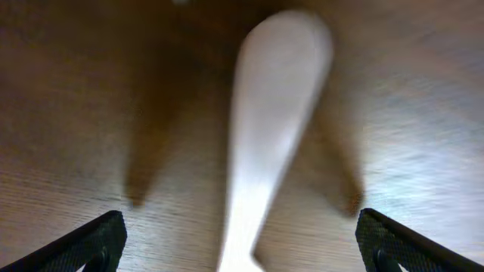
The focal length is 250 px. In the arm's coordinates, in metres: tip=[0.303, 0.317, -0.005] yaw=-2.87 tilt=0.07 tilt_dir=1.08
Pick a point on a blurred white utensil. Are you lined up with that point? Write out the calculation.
Blurred white utensil: pixel (276, 113)
Spot straight below the gripper: (240, 217)
Gap right in the image ≈ 0.011 m
Gap up in the image ≈ 0.046 m
Image right, in the arm's axes = (cos(yaw), sin(yaw)) = (cos(-2.87), sin(-2.87)) = (-0.963, -0.268)
Image up, in the arm's axes = (-sin(yaw), cos(yaw)) = (0.268, -0.963)
Move = gap right · image right + gap up · image up = 0.011 · (-0.963, -0.268) + 0.046 · (0.268, -0.963) = (0.002, -0.047) m
Target = tip + move = (0.303, 0.317) + (0.002, -0.047) = (0.305, 0.270) m
Distance to move = √(0.002² + (-0.047)²) = 0.047 m
Lined up (within 0.02 m)? 0.047 ≥ 0.02, so no
